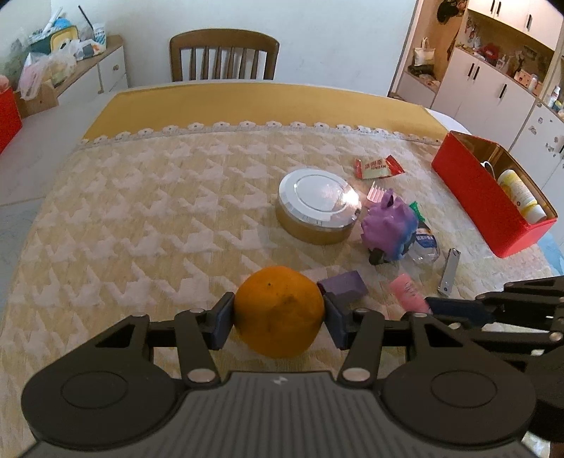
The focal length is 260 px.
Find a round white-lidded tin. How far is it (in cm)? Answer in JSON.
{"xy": [318, 207], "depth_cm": 21.5}
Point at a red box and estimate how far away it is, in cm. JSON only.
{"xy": [498, 220], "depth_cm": 23.5}
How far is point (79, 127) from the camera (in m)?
0.31
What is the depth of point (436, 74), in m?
2.15
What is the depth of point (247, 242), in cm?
21.4
